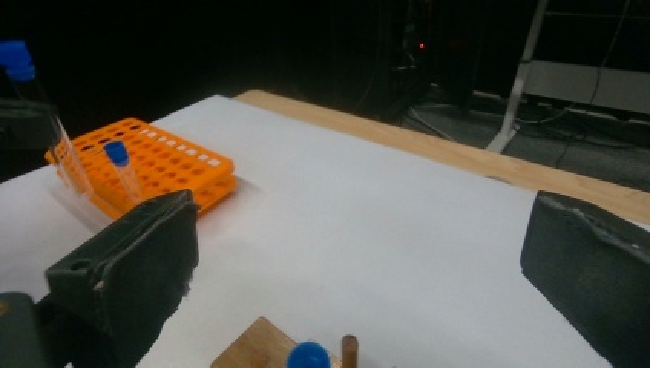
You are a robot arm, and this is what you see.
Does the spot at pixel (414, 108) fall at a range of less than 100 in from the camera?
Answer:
yes
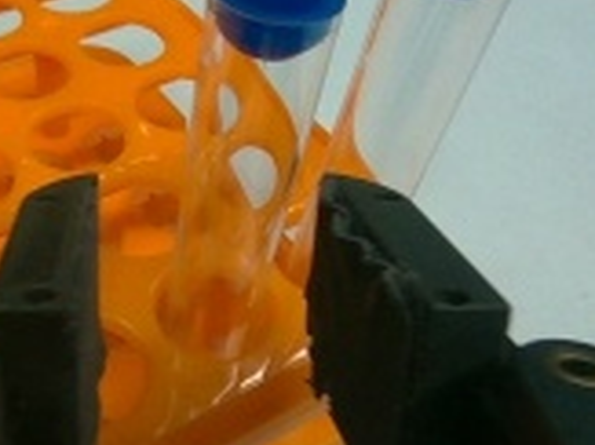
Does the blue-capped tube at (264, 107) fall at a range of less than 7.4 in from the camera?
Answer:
yes
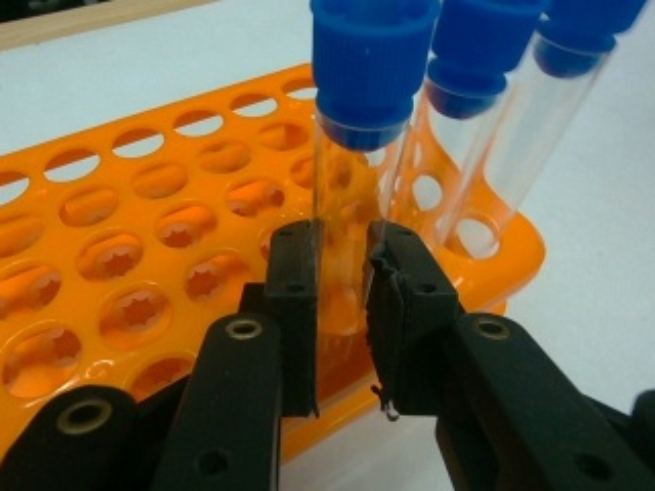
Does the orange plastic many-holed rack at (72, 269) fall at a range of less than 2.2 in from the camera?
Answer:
no
